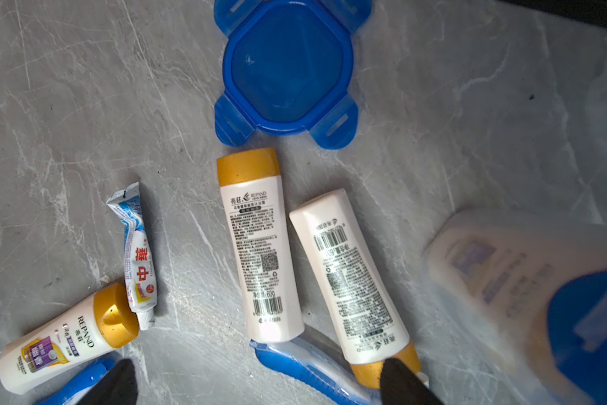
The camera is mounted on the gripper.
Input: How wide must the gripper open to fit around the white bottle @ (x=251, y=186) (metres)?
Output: approx. 0.036 m
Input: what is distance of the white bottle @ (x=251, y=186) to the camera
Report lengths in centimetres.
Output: approx. 19.8 cm
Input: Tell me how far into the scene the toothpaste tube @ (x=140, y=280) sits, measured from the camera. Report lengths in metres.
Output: approx. 0.227 m
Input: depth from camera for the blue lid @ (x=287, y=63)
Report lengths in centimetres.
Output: approx. 20.4 cm
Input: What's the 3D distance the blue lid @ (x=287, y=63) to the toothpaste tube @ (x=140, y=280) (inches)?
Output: approx. 6.9 in
